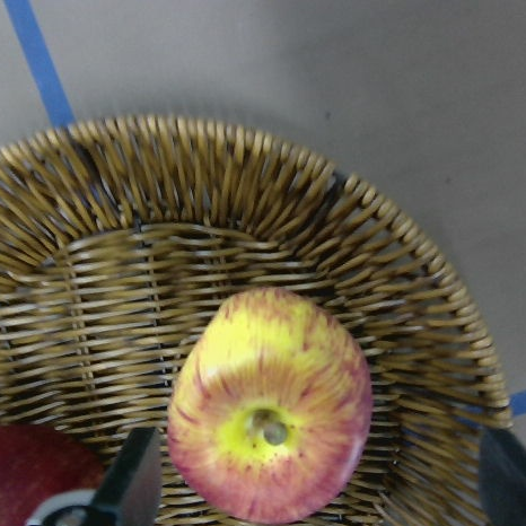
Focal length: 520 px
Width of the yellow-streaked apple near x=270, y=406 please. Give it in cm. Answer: ~5.9 cm
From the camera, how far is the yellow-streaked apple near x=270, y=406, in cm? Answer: ~15.2 cm
